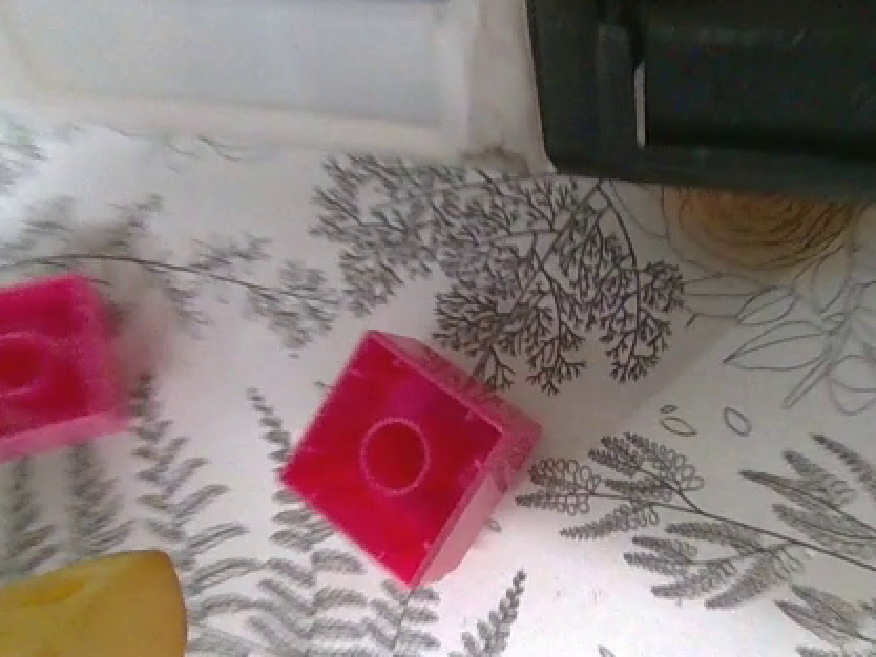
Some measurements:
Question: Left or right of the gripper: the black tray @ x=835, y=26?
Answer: Right.

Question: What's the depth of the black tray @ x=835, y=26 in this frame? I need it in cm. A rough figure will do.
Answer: About 10 cm.

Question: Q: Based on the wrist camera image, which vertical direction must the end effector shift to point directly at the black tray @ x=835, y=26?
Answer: Up.

